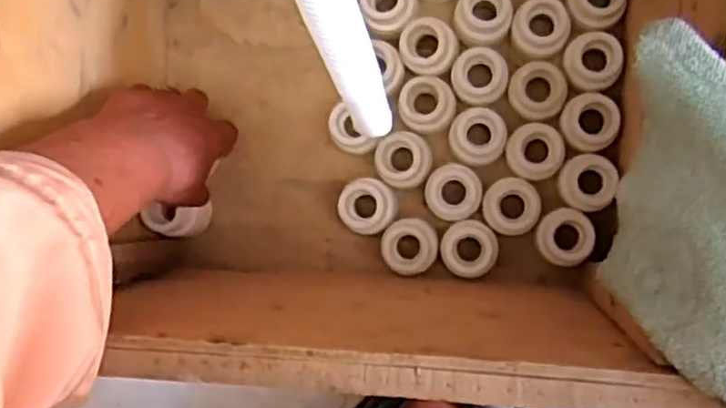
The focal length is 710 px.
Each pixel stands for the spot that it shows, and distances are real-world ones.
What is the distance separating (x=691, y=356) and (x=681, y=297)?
0.93 inches

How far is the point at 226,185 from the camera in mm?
598

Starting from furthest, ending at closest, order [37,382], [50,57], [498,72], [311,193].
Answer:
[311,193] → [498,72] → [50,57] → [37,382]

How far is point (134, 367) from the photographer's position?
333 millimetres

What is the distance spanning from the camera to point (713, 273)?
27.2cm

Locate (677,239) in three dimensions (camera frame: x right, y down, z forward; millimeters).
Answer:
(131, 15, 287)

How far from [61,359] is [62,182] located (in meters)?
0.081

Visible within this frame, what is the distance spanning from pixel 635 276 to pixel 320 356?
0.469ft

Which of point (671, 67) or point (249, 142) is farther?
point (249, 142)

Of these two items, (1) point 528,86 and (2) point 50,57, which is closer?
(2) point 50,57

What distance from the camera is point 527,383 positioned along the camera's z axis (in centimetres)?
30.3

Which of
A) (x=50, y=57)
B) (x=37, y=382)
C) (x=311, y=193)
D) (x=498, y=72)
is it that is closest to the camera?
(x=37, y=382)

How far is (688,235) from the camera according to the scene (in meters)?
0.282

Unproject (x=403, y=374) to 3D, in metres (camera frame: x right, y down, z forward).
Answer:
(0.018, 0.075, 0.312)

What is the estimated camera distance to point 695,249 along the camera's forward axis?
0.914 feet

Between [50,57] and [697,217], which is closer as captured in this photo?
[697,217]

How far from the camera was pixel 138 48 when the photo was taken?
1.838ft

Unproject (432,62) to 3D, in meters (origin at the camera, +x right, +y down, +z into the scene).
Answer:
(0.053, -0.107, 0.533)

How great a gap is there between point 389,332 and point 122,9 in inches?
13.28

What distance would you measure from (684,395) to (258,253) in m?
0.379

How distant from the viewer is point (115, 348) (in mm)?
337

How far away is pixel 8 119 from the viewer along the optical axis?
413mm

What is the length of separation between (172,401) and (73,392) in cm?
31.4
